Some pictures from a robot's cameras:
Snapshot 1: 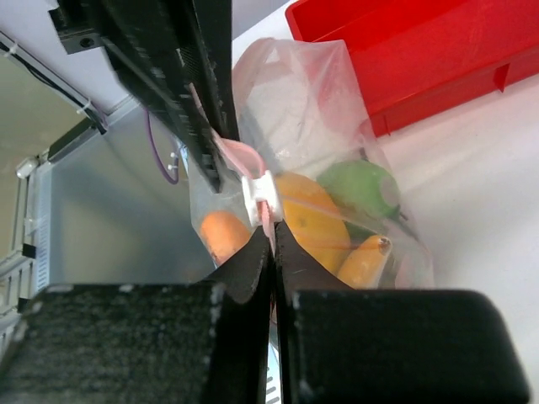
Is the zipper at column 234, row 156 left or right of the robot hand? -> left
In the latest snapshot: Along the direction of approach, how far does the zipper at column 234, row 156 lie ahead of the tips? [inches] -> 0.9 inches
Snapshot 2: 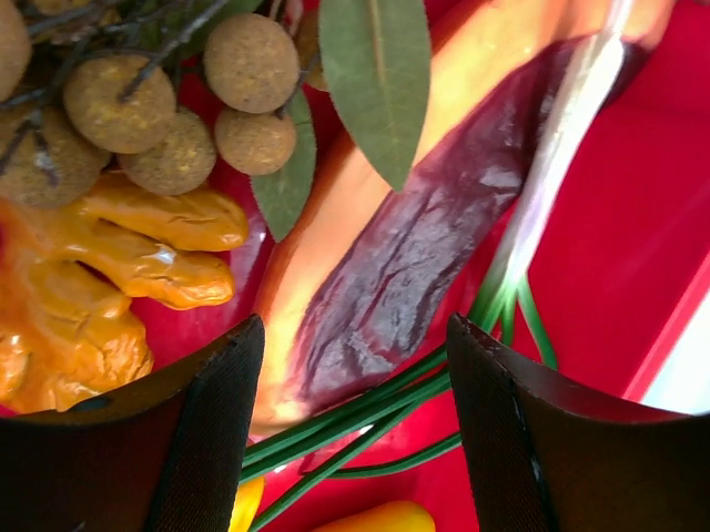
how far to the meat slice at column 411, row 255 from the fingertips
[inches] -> 1.9 inches
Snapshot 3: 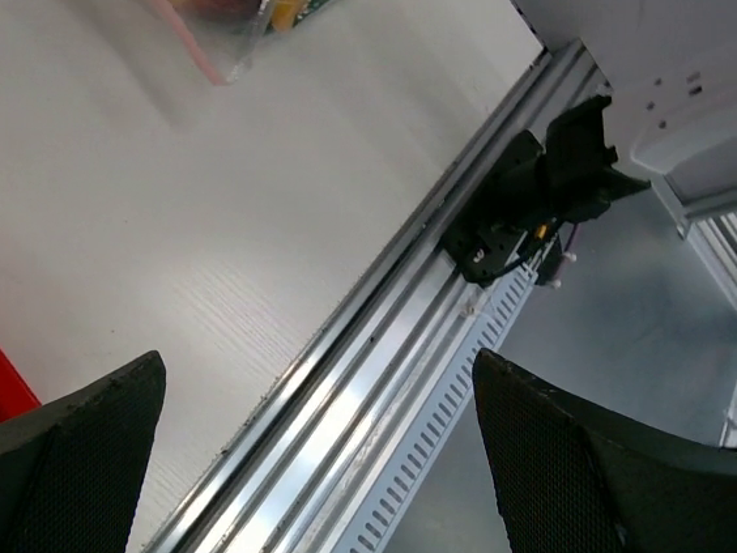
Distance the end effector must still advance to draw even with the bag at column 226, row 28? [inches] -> 13.3 inches
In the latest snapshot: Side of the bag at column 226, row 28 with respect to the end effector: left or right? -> left
